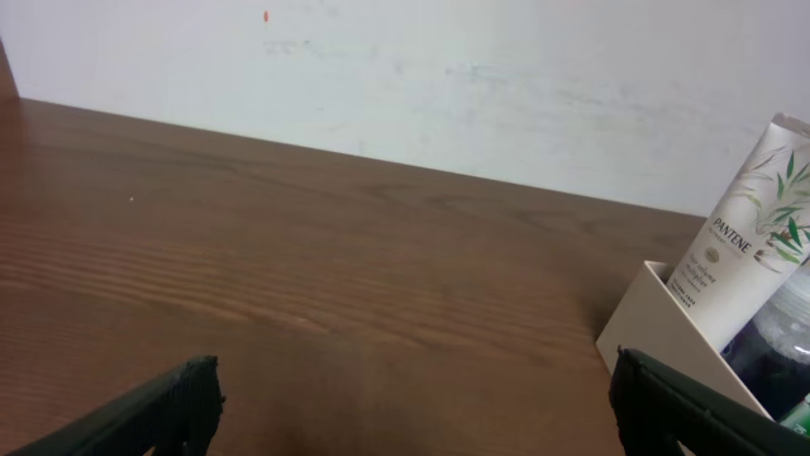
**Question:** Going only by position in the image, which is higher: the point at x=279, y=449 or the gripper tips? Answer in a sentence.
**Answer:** In the image, the gripper tips appear higher than the point at x=279, y=449.

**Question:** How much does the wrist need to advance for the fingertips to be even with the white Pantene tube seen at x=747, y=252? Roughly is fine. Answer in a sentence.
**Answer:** The forward offset of the white Pantene tube seen at x=747, y=252 from the gripper's fingertips along the gripper's pointing direction is 0.14 m.

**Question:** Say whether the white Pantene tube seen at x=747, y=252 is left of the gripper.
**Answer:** no

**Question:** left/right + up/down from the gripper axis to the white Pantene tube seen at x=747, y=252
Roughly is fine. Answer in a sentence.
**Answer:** Aligning the claw with the white Pantene tube seen at x=747, y=252 in the gripper's frame takes 0.20 m to the right and 0.04 m down.

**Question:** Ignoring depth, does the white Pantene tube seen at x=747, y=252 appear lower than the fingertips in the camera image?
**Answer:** No.

